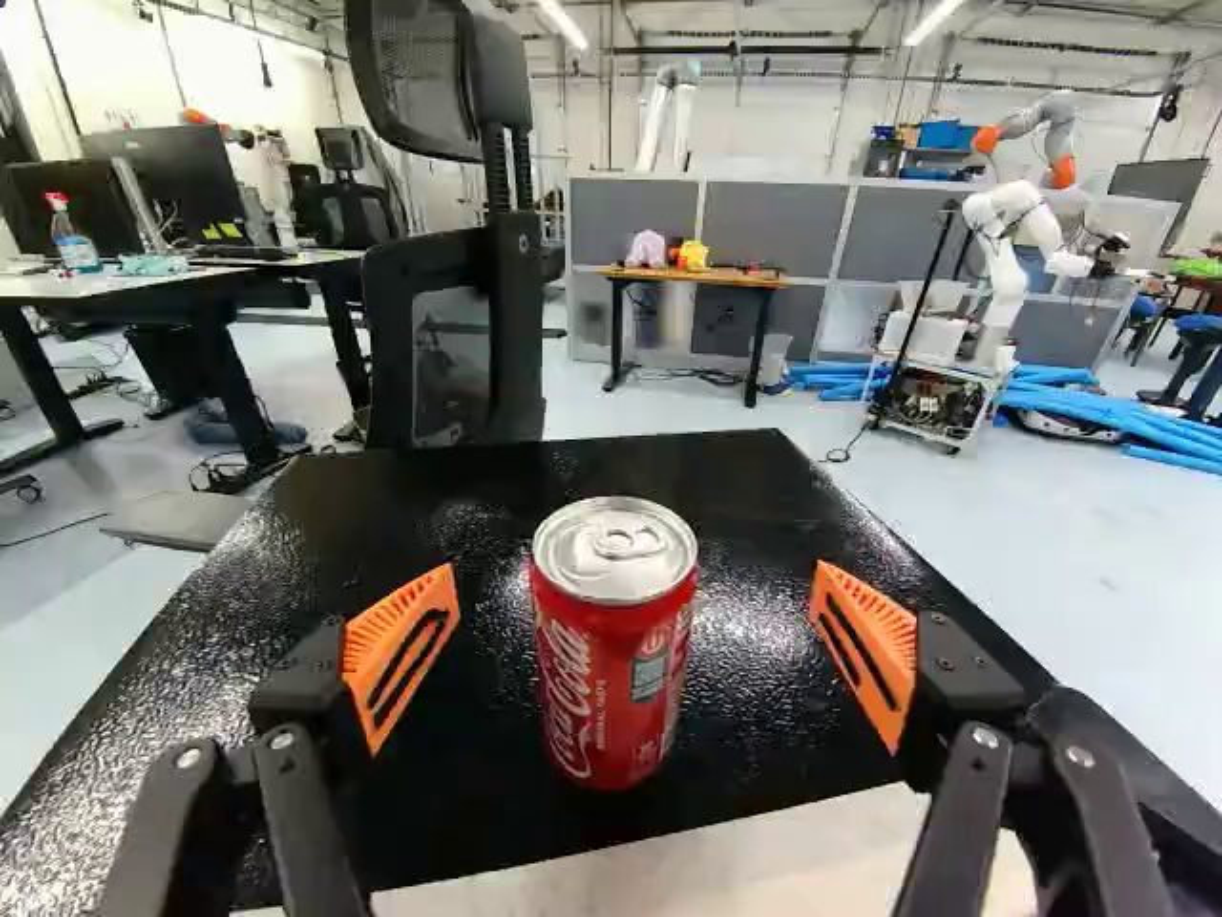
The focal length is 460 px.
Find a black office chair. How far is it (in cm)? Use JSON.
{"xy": [457, 335], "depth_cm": 56.7}
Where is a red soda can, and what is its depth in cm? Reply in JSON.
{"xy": [613, 669], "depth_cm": 14.5}
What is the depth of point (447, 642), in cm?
24.1
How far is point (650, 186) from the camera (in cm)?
277.3
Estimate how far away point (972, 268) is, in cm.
248.1
